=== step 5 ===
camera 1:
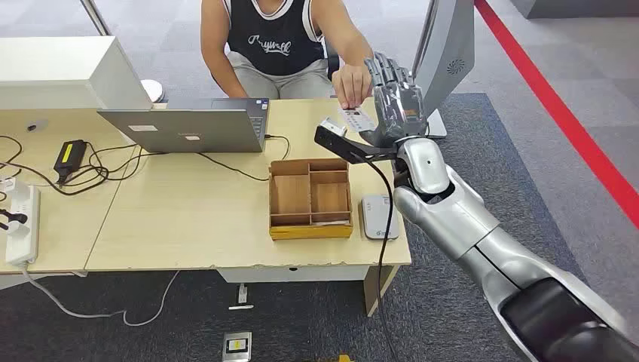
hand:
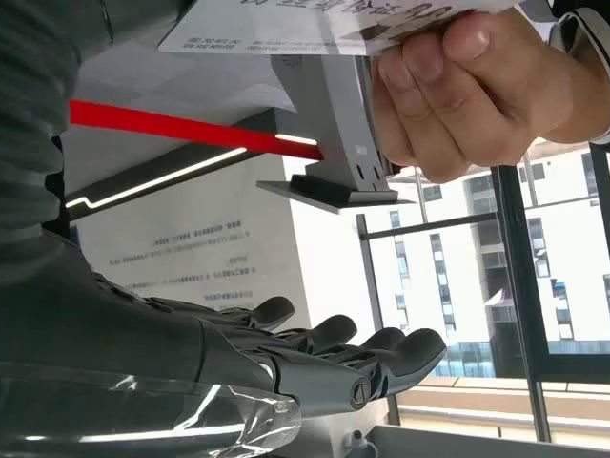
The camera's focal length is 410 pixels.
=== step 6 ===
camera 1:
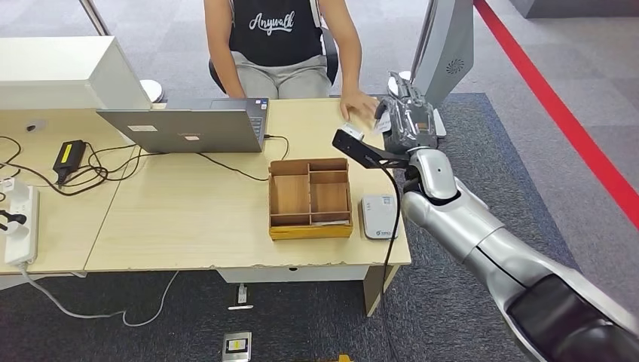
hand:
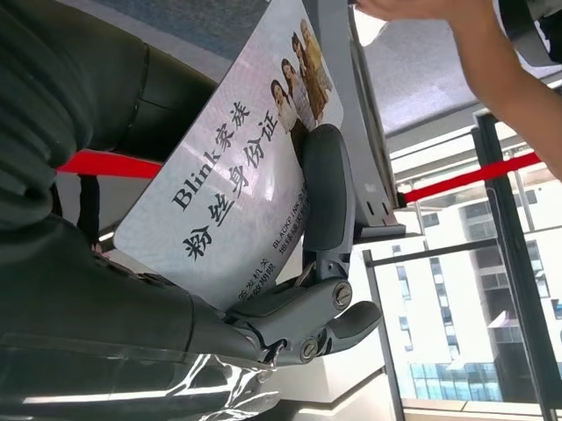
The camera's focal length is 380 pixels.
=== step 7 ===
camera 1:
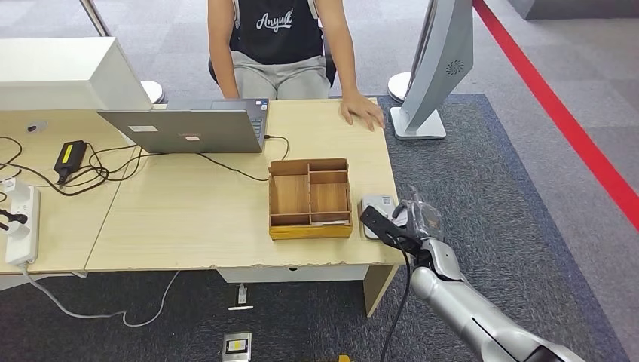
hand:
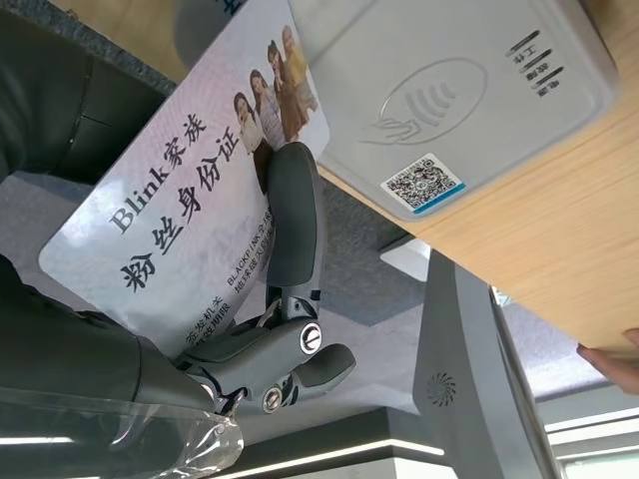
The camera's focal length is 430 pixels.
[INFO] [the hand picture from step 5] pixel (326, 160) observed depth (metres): 1.27
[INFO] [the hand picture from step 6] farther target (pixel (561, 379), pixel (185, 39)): pixel (561, 379)
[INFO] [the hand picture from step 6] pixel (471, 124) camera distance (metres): 3.37
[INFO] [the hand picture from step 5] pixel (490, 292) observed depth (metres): 3.47
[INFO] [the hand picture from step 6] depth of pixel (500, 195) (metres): 3.06
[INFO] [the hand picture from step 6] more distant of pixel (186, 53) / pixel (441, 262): pixel (441, 262)
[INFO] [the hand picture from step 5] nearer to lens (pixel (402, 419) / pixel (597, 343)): pixel (597, 343)
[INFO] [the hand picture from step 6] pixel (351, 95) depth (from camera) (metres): 1.41
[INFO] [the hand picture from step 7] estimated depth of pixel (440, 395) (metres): 1.24
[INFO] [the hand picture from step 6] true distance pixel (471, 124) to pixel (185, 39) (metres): 2.74
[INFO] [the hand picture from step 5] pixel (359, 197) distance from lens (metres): 1.18
